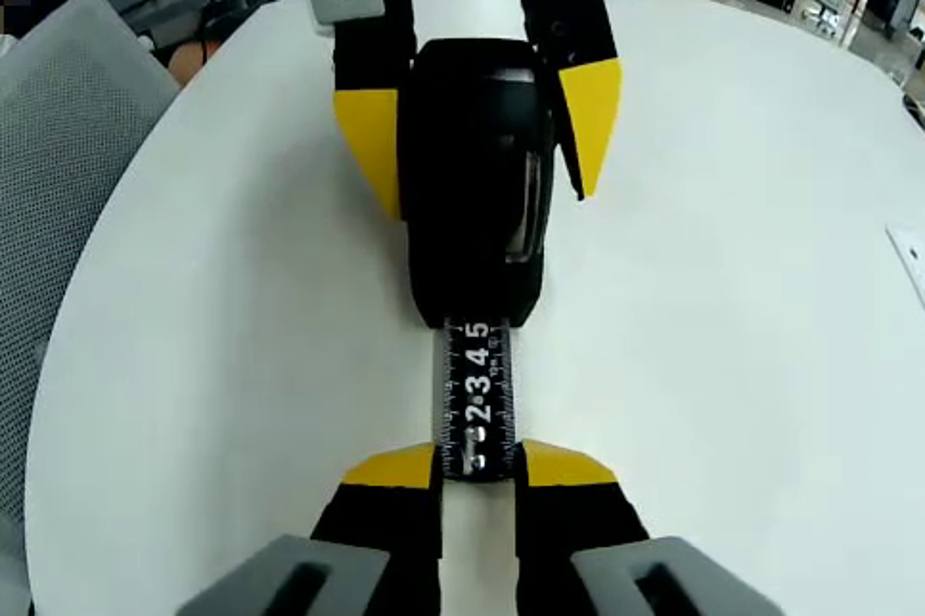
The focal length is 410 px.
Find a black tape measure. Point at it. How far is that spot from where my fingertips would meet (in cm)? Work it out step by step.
Where the fingertips would meet: pixel (493, 439), depth ≈ 12.5 cm
Black tape measure: pixel (477, 383), depth ≈ 12.6 cm
Ahead = object depth - fingertip depth = 12.6 - 12.5 = 0.1 cm
Right of the fingertips ≈ -0.5 cm
Down from the fingertips ≈ -2.0 cm
Straight-line distance = √(ahead² + right² + down²) = √(0.1² + (-0.5)² + (-2.0)²) = 2.1 cm
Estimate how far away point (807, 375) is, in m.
0.135
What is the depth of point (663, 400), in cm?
13.4
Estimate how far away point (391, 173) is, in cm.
12.4
